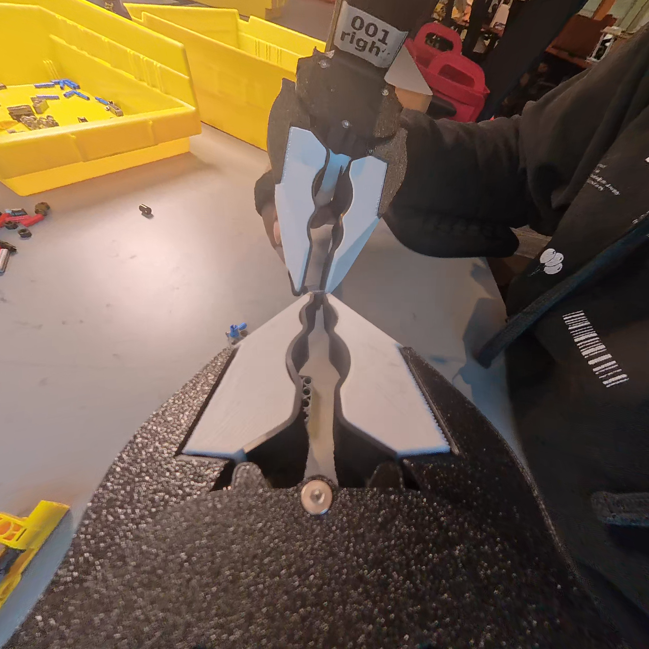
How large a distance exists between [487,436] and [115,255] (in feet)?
0.948

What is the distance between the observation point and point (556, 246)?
199 mm

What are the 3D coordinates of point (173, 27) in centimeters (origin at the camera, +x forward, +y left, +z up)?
(33.5, 18.6, 36.6)

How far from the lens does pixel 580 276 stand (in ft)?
0.541

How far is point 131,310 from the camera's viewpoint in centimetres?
20.4

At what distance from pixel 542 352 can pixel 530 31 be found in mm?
1155

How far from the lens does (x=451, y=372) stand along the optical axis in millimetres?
222

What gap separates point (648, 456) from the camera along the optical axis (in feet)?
0.413

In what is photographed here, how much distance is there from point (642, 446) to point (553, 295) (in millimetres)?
90

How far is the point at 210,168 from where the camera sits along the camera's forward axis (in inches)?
13.62

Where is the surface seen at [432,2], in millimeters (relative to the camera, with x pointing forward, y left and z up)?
(139, -55, 164)

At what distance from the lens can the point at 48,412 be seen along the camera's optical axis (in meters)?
0.155

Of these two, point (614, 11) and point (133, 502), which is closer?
point (133, 502)

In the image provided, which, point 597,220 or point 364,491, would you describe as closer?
point 364,491

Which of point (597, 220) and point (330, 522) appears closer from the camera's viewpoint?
point (330, 522)

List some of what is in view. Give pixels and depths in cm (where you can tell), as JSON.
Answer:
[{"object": "grey table", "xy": [105, 316], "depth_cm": 19.8}, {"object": "dark angled beam", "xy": [307, 389]}]

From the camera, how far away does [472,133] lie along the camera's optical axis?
289 millimetres

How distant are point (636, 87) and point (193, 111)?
0.404 metres
